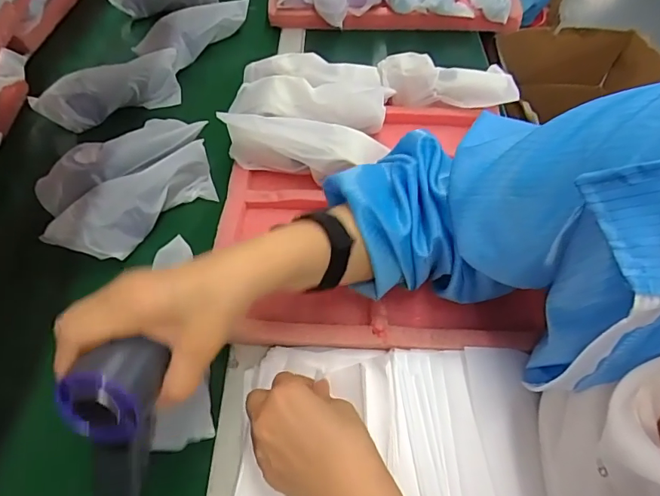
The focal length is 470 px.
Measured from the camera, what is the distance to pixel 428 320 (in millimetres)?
447

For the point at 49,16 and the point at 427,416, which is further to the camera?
the point at 49,16

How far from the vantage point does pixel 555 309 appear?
323 mm

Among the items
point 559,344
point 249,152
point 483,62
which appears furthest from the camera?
point 483,62

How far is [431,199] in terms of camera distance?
39.0cm

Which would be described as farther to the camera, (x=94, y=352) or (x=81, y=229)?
(x=81, y=229)

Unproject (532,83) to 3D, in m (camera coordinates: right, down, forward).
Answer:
(0.633, -0.515, 1.474)

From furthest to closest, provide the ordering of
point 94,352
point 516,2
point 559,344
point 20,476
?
1. point 516,2
2. point 20,476
3. point 559,344
4. point 94,352

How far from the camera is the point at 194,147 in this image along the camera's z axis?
1.876ft

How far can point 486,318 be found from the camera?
1.460ft

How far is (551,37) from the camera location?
1380 mm

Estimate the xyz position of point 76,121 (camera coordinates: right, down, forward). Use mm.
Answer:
(-344, -171, 637)

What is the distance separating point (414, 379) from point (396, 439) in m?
0.053

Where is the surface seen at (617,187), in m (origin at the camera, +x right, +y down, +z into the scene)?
(0.147, -0.031, 0.241)

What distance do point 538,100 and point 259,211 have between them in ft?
4.244

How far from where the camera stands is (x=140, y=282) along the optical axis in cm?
29.7

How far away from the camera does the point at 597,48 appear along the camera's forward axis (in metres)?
1.408

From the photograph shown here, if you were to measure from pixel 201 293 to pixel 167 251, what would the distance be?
19.1 cm

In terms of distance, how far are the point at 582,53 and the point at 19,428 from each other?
1.638 m

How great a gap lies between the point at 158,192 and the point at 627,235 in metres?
0.448

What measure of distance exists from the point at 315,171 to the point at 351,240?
0.599 feet

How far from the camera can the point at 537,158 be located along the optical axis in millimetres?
319

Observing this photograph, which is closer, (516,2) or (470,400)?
(470,400)
